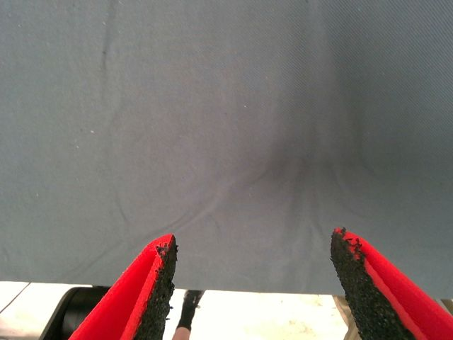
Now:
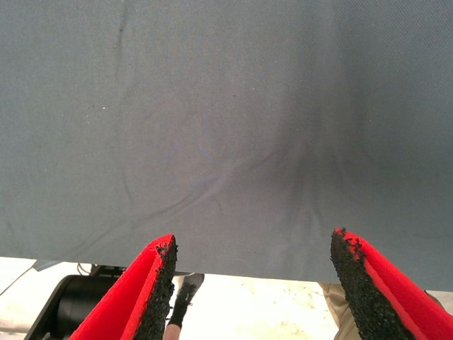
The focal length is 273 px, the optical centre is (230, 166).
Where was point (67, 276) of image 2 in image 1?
[72, 288]
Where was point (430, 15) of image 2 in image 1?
[427, 23]
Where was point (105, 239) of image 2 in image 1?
[102, 261]
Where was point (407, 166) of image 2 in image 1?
[409, 176]
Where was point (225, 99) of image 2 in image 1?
[216, 117]
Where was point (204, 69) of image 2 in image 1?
[192, 88]
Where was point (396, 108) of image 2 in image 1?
[394, 119]
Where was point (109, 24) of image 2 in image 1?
[92, 47]
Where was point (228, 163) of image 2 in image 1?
[223, 182]
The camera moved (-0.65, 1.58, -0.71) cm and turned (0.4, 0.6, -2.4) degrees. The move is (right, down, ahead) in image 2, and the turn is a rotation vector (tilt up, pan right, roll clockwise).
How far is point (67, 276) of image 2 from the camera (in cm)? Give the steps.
Same point in image 1: (72, 288)
Lens distortion: small
With the camera's turn undone = (72, 288) rotated by (-0.4, -0.6, 2.4) degrees = (63, 284)
Disparity in y = 284 - 276 = 8 px, too small to triangulate
Depth ≈ 57.6 cm
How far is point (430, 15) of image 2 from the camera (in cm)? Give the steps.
Same point in image 1: (427, 23)
Lens distortion: small
With the camera's turn undone = (427, 23) rotated by (-0.4, -0.6, 2.4) degrees = (428, 35)
Disparity in y = 35 - 15 = 20 px
Pixels from centre = 35 - 166 = -131 px
Depth = (focal length × move down - pixels from centre × move ahead) / disparity = (273 × 1.58 - (-131) × (-0.71)) / 20 = (431.34 - 93.01) / 20 = 338.33 / 20 = 16.9 cm
